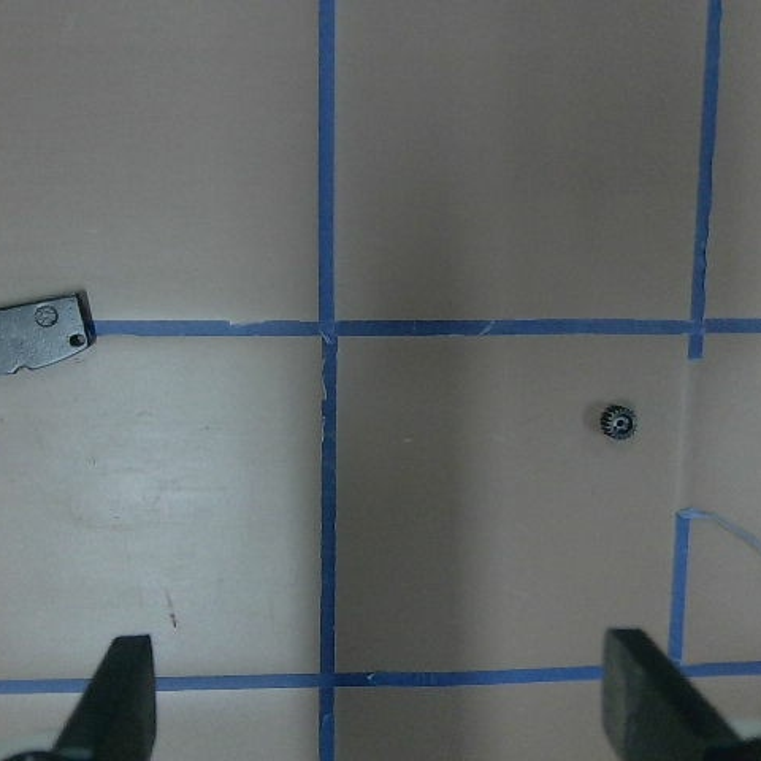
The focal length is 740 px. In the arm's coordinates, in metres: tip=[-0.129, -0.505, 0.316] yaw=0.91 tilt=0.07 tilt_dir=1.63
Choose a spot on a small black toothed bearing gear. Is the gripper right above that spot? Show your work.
Small black toothed bearing gear: at (617, 419)
Going straight down, the gripper lands at: (314, 438)
Offset right in the picture ≈ 0.197 m
Offset up in the picture ≈ 0.007 m
Picture right, in the arm's axes = (cos(yaw), sin(yaw)) = (cos(0.91), sin(0.91)) = (0.614, 0.790)
Picture up, in the arm's axes = (-sin(yaw), cos(yaw)) = (-0.790, 0.614)
Move = offset right * picture right + offset up * picture up = 0.197 * (0.614, 0.790) + 0.007 * (-0.790, 0.614) = (0.115, 0.160) m
New position = tip + move = (-0.129, -0.505) + (0.115, 0.160) = (-0.014, -0.345) m
Length of the move = sqrt(0.115^2 + 0.160^2) = 0.197 m
Lined up (within 0.02 m)? 0.197 >= 0.02, so no
